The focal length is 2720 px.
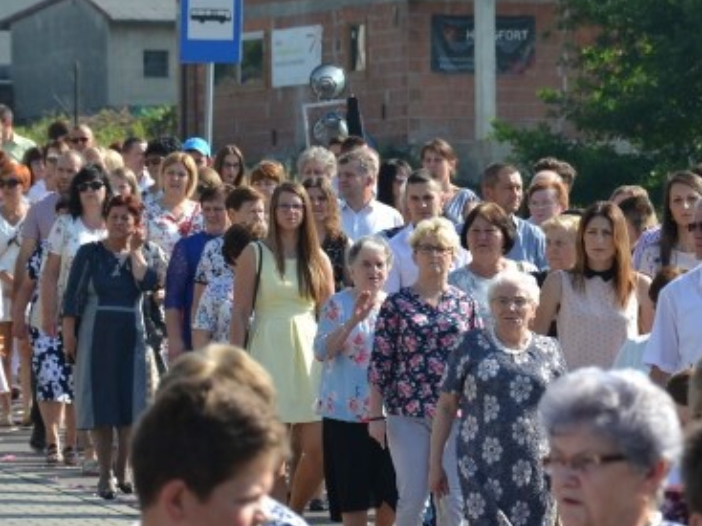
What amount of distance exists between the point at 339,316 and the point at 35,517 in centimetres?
211

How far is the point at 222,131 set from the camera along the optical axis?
54.4 metres

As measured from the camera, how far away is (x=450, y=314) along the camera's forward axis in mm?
12165

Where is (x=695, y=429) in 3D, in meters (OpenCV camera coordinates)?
(0.56, 0.27, 4.43)

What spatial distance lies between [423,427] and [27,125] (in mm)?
50473

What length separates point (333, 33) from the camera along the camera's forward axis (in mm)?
50820

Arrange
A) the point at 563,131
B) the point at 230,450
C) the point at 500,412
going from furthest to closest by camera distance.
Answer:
1. the point at 563,131
2. the point at 500,412
3. the point at 230,450

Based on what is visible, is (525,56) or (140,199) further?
(525,56)

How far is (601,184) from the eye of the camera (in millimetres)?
40111

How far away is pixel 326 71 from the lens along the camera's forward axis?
27518 millimetres

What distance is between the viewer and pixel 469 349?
35.5 feet

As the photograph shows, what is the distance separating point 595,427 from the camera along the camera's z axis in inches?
187

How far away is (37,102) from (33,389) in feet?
160

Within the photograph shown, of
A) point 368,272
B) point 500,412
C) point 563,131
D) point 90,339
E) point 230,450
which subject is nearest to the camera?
point 230,450

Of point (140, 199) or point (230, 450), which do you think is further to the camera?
point (140, 199)

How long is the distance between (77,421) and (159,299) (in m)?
1.06

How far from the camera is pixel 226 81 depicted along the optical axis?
5395 cm

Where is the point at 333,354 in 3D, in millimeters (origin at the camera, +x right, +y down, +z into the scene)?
(-82, 437, 12932)

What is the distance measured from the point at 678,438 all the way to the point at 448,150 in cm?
1295

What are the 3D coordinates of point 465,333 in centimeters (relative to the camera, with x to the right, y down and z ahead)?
(47, 29, 1106)

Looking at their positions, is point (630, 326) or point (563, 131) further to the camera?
point (563, 131)

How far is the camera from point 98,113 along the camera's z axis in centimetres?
5629

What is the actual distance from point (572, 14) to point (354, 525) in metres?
30.0
